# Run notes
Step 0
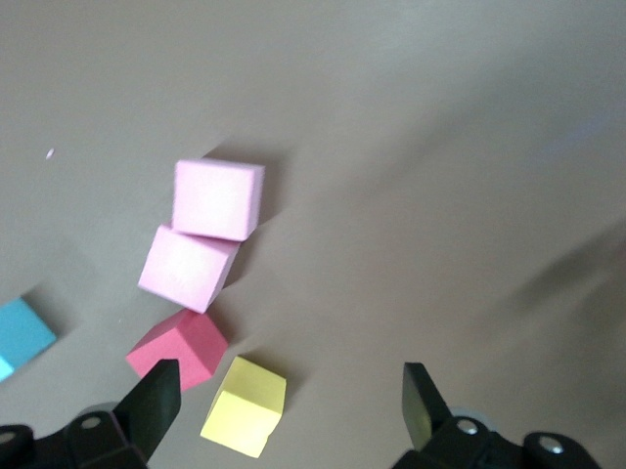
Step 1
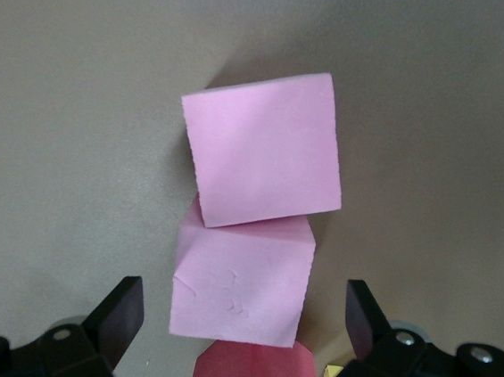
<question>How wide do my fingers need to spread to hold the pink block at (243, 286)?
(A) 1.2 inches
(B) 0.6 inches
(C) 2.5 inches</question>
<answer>(C)</answer>
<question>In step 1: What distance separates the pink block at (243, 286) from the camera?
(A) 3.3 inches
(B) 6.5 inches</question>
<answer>(B)</answer>
